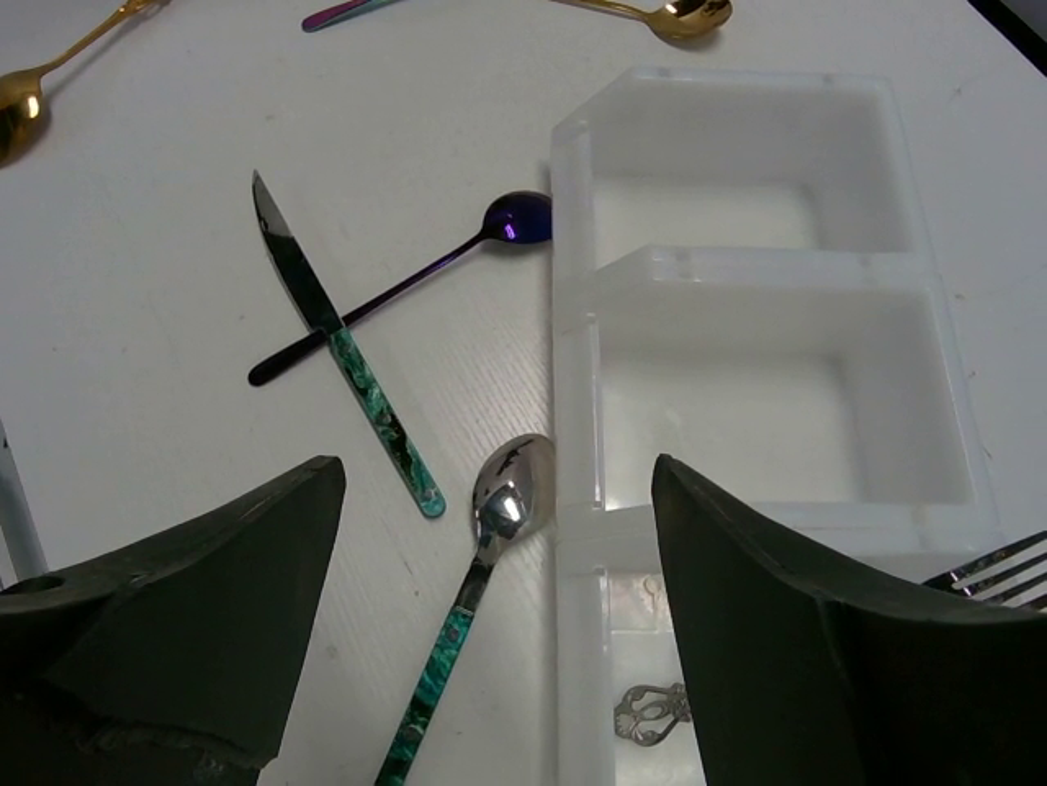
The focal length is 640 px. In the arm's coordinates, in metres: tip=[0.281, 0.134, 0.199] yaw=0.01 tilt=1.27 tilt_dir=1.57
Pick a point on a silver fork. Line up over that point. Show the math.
Silver fork: pixel (990, 580)
Going straight down, the gripper lands at: (490, 570)
Error right in the picture ≈ 0.198 m
Error up in the picture ≈ -0.011 m
Picture right, in the arm's axes = (cos(yaw), sin(yaw)) = (cos(0.01), sin(0.01)) = (1.000, 0.010)
Picture up, in the arm's axes = (-sin(yaw), cos(yaw)) = (-0.010, 1.000)
Move = error right * picture right + error up * picture up = 0.198 * (1.000, 0.010) + (-0.011) * (-0.010, 1.000) = (0.198, -0.009) m
New position = tip + move = (0.281, 0.134) + (0.198, -0.009) = (0.479, 0.125) m
Distance to move = sqrt(0.198^2 + (-0.009)^2) = 0.198 m
Lined up before moving (within 0.02 m)? 0.198 >= 0.02, so no
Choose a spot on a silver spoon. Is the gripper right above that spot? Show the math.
Silver spoon: pixel (514, 495)
Going straight down, the gripper lands at: (490, 570)
Error right in the picture ≈ 0.011 m
Error up in the picture ≈ 0.038 m
Picture right, in the arm's axes = (cos(yaw), sin(yaw)) = (cos(0.01), sin(0.01)) = (1.000, 0.010)
Picture up, in the arm's axes = (-sin(yaw), cos(yaw)) = (-0.010, 1.000)
Move = error right * picture right + error up * picture up = 0.011 * (1.000, 0.010) + 0.038 * (-0.010, 1.000) = (0.011, 0.038) m
New position = tip + move = (0.281, 0.134) + (0.011, 0.038) = (0.292, 0.172) m
Distance to move = sqrt(0.011^2 + 0.038^2) = 0.040 m
Lined up (within 0.02 m)? 0.040 >= 0.02, so no
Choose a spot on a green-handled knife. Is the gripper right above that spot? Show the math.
Green-handled knife: pixel (300, 279)
Going straight down, the gripper lands at: (490, 570)
Error right in the picture ≈ -0.115 m
Error up in the picture ≈ 0.162 m
Picture right, in the arm's axes = (cos(yaw), sin(yaw)) = (cos(0.01), sin(0.01)) = (1.000, 0.010)
Picture up, in the arm's axes = (-sin(yaw), cos(yaw)) = (-0.010, 1.000)
Move = error right * picture right + error up * picture up = -0.115 * (1.000, 0.010) + 0.162 * (-0.010, 1.000) = (-0.117, 0.161) m
New position = tip + move = (0.281, 0.134) + (-0.117, 0.161) = (0.164, 0.295) m
Distance to move = sqrt((-0.117)^2 + 0.161^2) = 0.199 m
Lined up (within 0.02 m)? 0.199 >= 0.02, so no
